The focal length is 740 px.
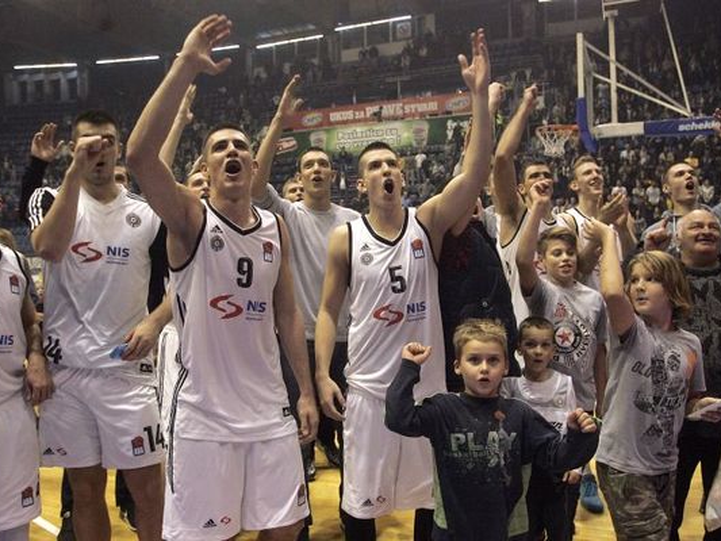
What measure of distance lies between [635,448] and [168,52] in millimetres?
27305

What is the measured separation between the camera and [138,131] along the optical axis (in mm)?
2680

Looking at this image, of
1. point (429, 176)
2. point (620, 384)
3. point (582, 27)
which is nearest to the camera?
point (620, 384)

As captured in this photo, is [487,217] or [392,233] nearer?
[392,233]

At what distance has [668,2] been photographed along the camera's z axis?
68.8 feet

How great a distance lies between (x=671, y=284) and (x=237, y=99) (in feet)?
80.7

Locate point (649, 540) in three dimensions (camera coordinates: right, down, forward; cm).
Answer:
(126, 118, 325)

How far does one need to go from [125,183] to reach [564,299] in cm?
277

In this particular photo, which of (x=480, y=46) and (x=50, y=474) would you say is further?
(x=50, y=474)

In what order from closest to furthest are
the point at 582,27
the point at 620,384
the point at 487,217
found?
the point at 620,384, the point at 487,217, the point at 582,27

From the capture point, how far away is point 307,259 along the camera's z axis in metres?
4.88

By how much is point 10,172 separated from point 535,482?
25.8 m

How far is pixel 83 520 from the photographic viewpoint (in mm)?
3386

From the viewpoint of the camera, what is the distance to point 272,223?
3180mm

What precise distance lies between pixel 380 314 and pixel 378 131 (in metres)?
17.2

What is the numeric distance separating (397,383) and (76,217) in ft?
5.31

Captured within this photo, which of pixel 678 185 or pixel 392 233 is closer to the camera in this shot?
pixel 392 233

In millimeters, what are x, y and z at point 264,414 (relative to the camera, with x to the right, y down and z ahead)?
(-388, 581, 2985)

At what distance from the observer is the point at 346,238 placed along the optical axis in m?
3.55

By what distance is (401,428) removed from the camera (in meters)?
2.88

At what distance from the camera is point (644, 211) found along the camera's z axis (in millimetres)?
14220

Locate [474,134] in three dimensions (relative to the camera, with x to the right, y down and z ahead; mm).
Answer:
(513, -614, 3347)

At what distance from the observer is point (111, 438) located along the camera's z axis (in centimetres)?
332
